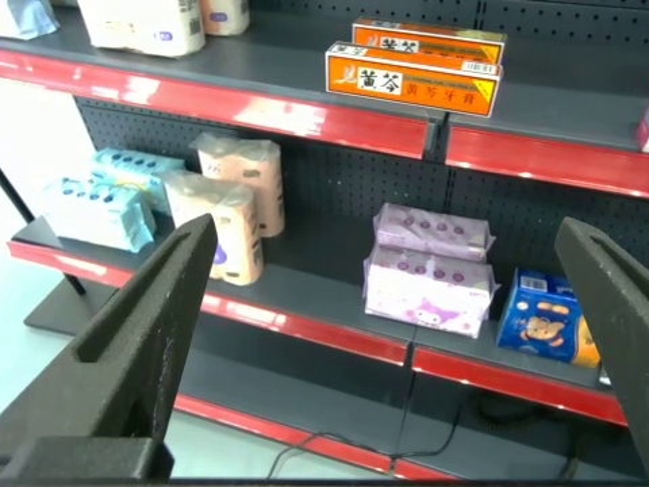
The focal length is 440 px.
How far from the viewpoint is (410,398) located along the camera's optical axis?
0.96 meters

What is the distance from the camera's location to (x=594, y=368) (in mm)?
637

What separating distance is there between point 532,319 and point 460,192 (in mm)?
266

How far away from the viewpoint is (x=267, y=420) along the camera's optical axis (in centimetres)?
93.0

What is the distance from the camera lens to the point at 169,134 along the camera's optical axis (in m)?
0.93

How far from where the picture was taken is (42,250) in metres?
0.85

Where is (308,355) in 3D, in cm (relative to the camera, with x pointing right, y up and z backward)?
(-3.5, -26.4, -104.6)

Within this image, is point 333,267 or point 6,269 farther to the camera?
point 6,269

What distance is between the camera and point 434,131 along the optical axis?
444 mm

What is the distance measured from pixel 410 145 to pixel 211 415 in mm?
769

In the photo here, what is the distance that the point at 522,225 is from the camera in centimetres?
78.0

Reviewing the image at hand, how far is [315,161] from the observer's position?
84.8 cm

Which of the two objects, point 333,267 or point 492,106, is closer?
point 492,106

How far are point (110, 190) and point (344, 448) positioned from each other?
2.217 ft

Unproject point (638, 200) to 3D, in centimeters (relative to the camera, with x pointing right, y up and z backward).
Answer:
(51.1, 6.9, -67.9)

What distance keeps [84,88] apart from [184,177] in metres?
0.20

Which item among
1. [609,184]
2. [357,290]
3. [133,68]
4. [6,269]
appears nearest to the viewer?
[609,184]

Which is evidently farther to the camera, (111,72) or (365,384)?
(365,384)

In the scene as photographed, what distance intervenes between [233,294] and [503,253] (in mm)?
510

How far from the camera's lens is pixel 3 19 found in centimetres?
59.8

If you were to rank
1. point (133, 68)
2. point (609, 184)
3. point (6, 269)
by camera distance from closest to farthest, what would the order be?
point (609, 184) < point (133, 68) < point (6, 269)

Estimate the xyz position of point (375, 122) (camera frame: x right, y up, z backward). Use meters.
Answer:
(0.053, 0.124, -0.452)

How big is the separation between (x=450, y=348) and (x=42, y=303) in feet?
3.86
